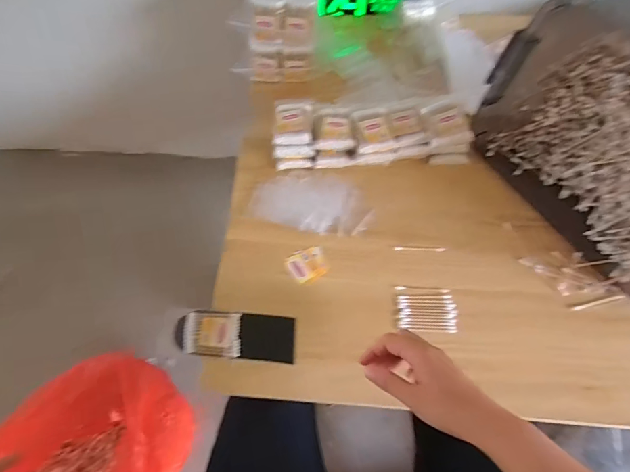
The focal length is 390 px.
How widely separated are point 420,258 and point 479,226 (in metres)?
0.105

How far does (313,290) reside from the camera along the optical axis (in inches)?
22.10

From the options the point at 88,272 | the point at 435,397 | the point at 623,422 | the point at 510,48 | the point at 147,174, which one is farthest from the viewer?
the point at 147,174

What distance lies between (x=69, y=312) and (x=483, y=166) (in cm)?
150.6

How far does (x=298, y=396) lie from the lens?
484 millimetres

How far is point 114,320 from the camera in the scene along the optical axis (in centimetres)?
154.9

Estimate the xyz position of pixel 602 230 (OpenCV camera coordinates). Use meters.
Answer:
(0.417, -0.008, 0.605)

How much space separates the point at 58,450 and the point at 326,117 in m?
0.840

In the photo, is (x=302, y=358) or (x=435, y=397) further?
(x=302, y=358)

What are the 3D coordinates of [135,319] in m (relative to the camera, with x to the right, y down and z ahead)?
(-0.773, 0.360, 1.600)

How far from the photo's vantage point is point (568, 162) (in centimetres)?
62.8

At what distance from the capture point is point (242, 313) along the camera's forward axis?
541 mm

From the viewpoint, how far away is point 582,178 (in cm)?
61.2

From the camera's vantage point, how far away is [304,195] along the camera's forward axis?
0.628 m

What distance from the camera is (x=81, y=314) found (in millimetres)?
1460

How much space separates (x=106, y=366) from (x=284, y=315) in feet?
1.799

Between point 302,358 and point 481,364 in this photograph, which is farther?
point 481,364

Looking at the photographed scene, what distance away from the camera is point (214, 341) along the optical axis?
51.7 centimetres

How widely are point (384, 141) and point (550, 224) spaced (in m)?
0.282

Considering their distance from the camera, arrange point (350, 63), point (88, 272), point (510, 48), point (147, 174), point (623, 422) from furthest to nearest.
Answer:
point (147, 174) → point (88, 272) → point (350, 63) → point (510, 48) → point (623, 422)

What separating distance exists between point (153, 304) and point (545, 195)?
60.72 inches

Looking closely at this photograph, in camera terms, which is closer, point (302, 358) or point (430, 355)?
point (430, 355)

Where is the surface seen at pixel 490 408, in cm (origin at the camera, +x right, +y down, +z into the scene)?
(15.3, 15.3, 35.6)
